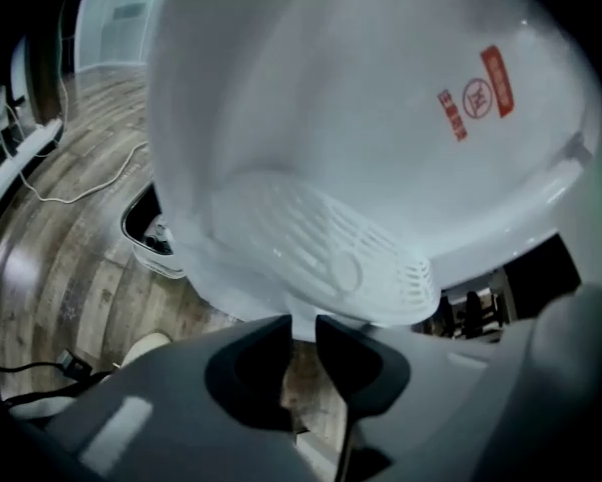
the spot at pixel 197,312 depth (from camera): 13.7 inches
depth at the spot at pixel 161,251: 10.5 inches
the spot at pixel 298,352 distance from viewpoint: 17.5 inches
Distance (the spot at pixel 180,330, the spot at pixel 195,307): 3.1 inches
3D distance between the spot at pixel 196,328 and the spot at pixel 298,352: 13.0 inches
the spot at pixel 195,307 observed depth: 13.8 inches
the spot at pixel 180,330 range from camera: 12.1 inches
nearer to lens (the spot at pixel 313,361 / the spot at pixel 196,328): the spot at pixel 196,328
